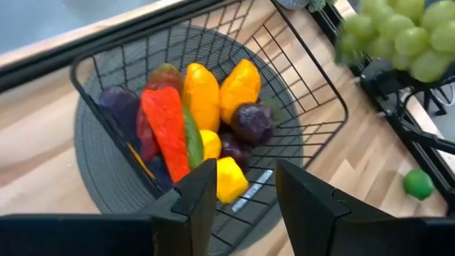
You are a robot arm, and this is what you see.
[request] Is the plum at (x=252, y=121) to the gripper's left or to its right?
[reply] right
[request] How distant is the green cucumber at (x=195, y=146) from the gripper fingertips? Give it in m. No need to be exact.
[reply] 0.13 meters
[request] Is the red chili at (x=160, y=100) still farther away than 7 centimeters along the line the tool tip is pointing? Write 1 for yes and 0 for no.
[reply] 1
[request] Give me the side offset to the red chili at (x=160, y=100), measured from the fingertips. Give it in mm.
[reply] left by 73 millimeters
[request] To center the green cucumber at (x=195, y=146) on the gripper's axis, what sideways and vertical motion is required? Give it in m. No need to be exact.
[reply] left by 0.05 meters and down by 0.04 meters
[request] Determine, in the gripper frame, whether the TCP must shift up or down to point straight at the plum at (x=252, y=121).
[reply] down
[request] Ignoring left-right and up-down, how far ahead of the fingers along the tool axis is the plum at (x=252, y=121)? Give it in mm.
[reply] 191 millimeters
